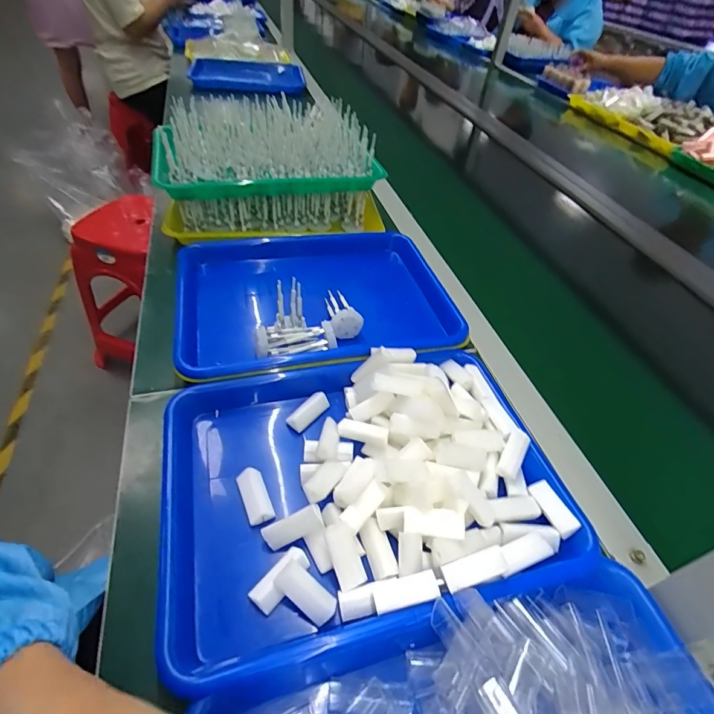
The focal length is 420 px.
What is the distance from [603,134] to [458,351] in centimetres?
119.9

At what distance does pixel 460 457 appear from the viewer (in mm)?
382

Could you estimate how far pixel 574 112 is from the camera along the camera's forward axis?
1.343m

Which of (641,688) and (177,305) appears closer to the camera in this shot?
(641,688)

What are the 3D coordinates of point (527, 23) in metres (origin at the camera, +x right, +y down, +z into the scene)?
(0.676, -1.319, 1.674)

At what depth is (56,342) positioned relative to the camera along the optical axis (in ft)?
4.281

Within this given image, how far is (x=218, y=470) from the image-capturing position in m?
0.394

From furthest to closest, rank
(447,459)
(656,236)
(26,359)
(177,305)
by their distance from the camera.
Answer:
(656,236), (26,359), (177,305), (447,459)

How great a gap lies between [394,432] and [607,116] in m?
1.346

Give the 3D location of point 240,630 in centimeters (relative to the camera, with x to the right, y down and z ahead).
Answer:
(-8.1, 19.1, 29.6)

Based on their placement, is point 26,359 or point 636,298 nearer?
point 26,359

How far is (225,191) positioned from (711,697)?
0.667 metres

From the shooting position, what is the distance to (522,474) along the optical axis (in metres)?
0.381

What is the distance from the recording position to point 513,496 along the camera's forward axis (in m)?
0.373

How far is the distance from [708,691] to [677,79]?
1.711 m

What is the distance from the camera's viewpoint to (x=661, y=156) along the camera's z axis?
1159 millimetres

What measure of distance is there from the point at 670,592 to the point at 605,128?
1387 mm

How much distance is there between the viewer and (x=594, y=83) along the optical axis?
137.3 centimetres

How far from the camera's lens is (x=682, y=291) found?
1571mm

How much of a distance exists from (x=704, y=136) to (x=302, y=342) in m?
1.272

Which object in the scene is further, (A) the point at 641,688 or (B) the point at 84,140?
(B) the point at 84,140

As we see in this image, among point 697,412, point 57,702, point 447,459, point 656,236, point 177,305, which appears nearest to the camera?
point 57,702

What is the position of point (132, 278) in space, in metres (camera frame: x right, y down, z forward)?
(-0.577, -0.201, 1.087)
